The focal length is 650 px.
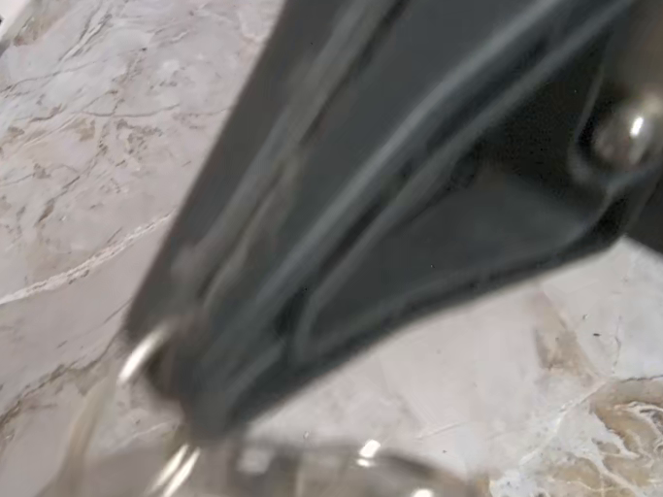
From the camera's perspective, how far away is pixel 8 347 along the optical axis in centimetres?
41.3

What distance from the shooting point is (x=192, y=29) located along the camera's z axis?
23.63 inches

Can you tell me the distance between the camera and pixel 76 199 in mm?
490

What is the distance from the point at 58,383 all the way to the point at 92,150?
0.654 feet

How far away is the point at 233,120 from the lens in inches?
2.46

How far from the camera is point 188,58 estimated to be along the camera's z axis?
576 mm

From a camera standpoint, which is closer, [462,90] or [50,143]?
[462,90]

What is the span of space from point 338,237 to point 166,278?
1.6 centimetres

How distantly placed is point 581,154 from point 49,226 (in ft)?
1.48

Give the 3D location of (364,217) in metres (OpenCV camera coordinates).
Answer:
(0.003, -0.002, 0.063)

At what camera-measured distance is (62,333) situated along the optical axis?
416 millimetres

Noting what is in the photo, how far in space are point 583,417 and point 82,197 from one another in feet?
1.22

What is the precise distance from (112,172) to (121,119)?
2.15 inches

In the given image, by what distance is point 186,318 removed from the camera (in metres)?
0.06

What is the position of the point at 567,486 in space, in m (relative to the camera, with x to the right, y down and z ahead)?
(0.119, 0.116, 0.340)

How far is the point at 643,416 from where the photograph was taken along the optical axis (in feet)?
1.18

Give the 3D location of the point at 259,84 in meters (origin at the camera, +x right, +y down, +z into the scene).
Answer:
(-0.007, -0.014, 0.063)

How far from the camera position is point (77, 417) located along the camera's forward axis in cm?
37.6

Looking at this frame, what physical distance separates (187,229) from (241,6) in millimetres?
591
